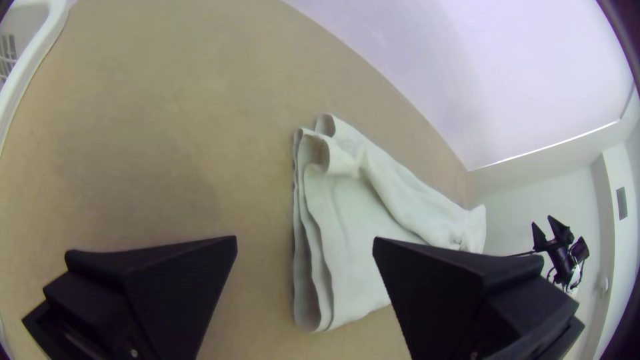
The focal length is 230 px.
What's the range from the camera to the point at (305, 145)?
About 7.0 inches.
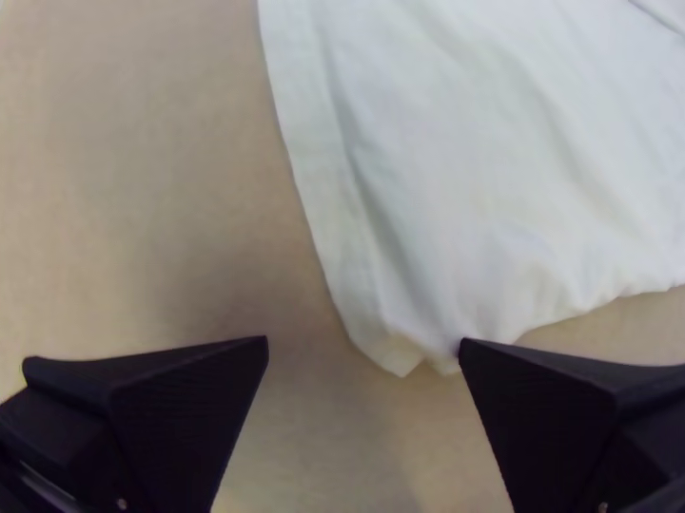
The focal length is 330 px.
What's the range from the camera to the point at (236, 50)?
About 4.3 inches.
